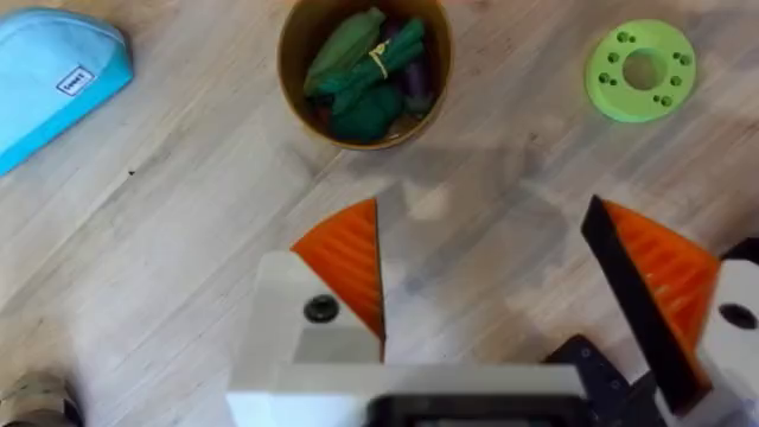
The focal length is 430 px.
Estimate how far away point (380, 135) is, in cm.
38.4
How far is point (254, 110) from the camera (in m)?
0.437
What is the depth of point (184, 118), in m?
0.445
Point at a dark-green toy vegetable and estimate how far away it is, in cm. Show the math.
Pixel: (351, 40)
Endpoints: (328, 38), (355, 65)
Span in pixels = √((355 - 328)² + (65 - 38)²) = 38 px
Real span ≈ 3.1 cm
Depth = focal length × real span / span in pixels = 430 × 3.1 / 38 = 35.1 cm
